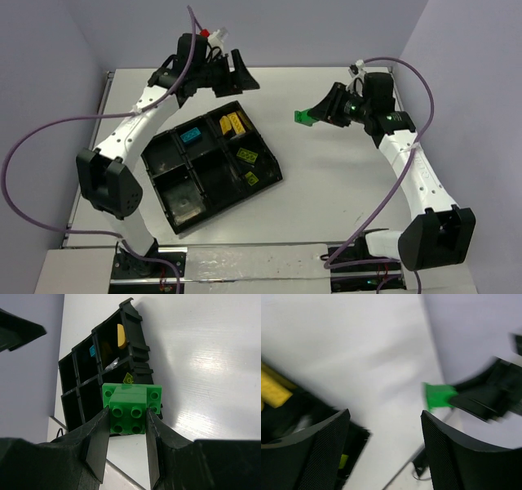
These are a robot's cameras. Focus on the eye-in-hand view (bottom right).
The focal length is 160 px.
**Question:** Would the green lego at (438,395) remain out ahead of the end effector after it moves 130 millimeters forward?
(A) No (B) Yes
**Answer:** (A)

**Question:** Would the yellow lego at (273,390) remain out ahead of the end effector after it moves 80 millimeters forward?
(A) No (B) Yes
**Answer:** (B)

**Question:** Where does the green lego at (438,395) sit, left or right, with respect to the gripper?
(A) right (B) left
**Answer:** (A)

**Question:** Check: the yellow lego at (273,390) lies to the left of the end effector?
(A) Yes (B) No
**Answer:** (A)

